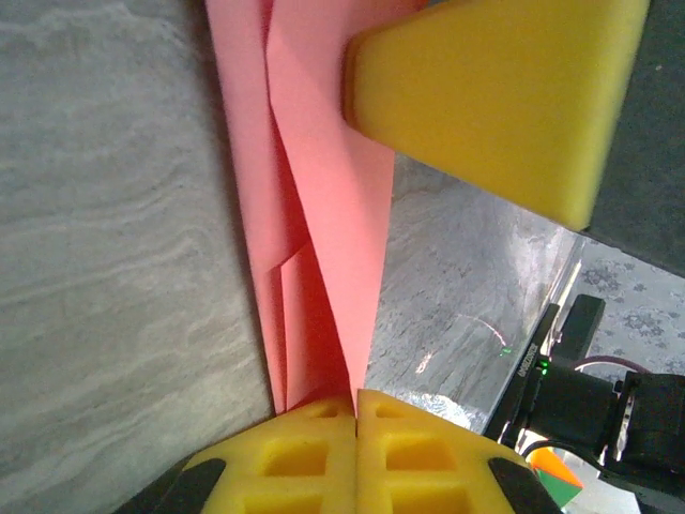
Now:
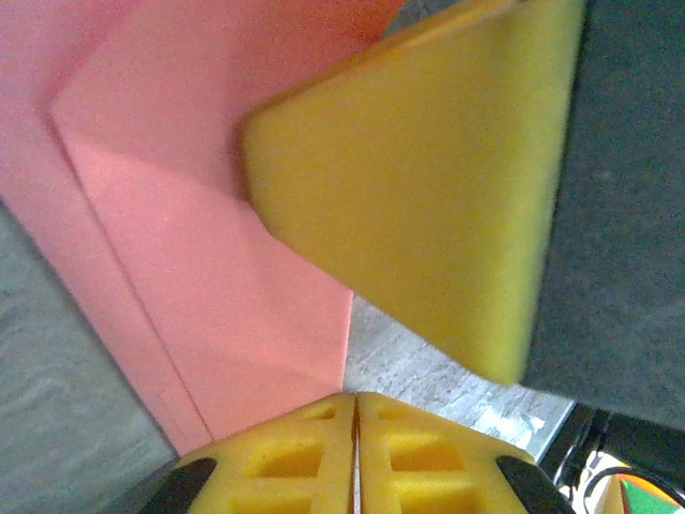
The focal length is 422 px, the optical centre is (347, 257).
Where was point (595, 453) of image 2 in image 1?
[523, 431]
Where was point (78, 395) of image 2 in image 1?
[206, 262]
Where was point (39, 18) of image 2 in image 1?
out of view
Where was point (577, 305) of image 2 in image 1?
[625, 156]
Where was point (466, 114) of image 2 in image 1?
[570, 15]
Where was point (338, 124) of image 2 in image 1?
[455, 35]
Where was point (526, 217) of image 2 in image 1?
[603, 88]
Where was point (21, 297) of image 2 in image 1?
[186, 155]
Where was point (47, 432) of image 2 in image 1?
[181, 291]
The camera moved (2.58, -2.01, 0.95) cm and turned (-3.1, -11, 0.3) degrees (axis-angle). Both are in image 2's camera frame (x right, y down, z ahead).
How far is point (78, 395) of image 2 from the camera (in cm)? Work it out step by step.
Same point in image 1: (206, 262)
Lens distortion: small
Without the rotation = (206, 262) rotated by (3.1, 11, -0.3) degrees = (292, 240)
Shift in x = 292 − 78 = 214 px
Pixels from centre = 292 − 347 = -55 px
Depth = (focal length × move right − pixels from centre × move ahead) ÷ shift = (422 × 2.58 − (-55) × 0.95) ÷ 214 = (1088.76 − (-52.25)) ÷ 214 = 1141.01 ÷ 214 = 5.3 cm
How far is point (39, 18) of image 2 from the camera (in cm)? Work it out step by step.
Same point in image 1: out of view, so can't triangulate
Estimated depth ≈ 3.9 cm
